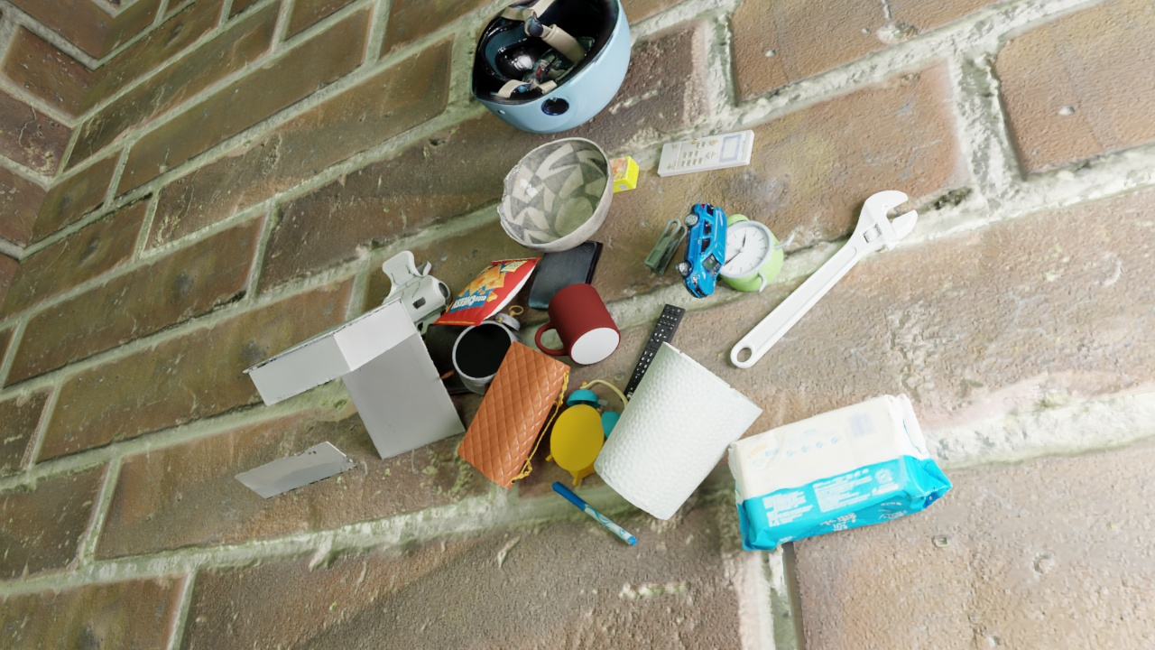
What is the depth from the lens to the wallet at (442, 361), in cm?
124.1
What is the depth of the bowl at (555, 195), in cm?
117.6
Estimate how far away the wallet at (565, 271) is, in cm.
118.4
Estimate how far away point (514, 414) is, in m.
1.062
